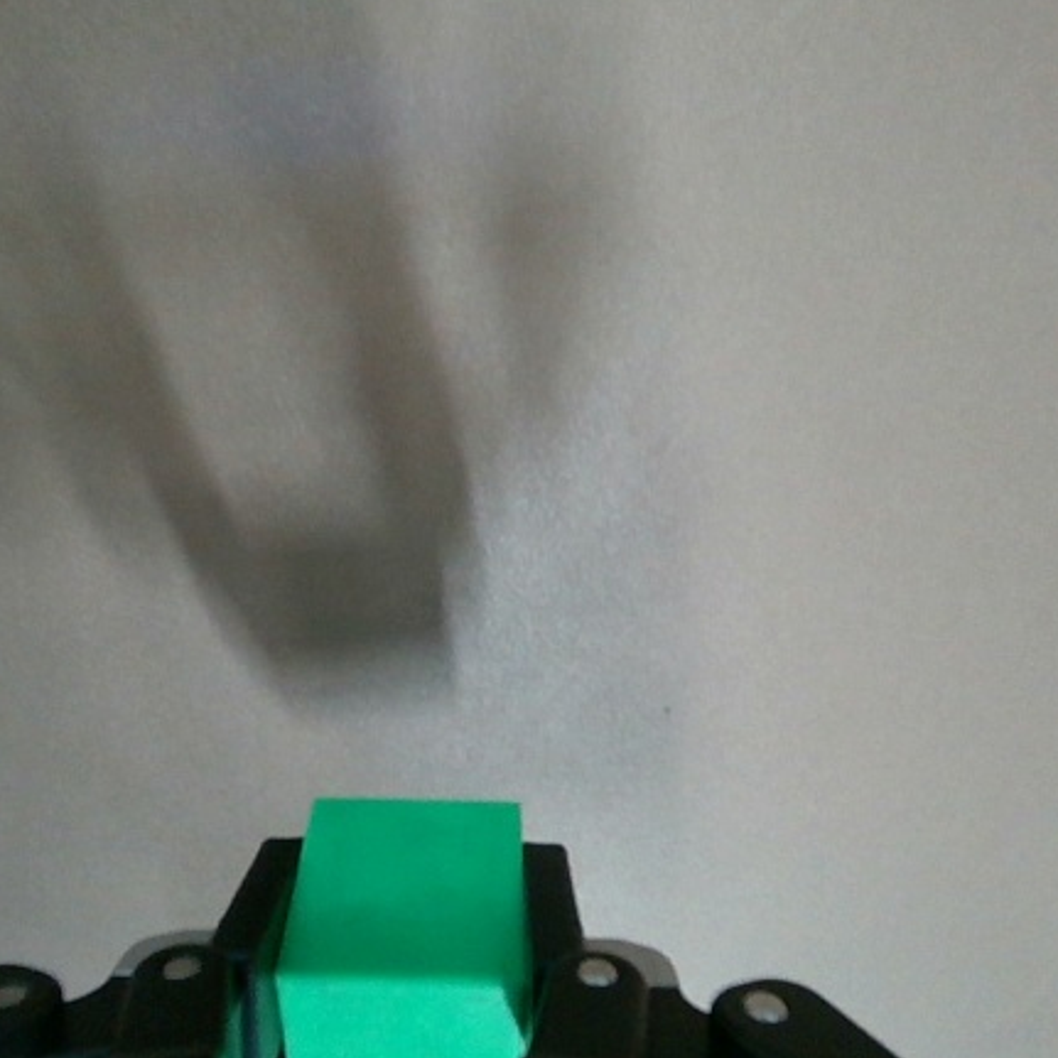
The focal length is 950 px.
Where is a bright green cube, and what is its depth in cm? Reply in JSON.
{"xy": [406, 934], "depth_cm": 12.8}
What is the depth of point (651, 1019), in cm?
11.7
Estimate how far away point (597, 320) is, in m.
0.153
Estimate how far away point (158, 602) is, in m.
0.176
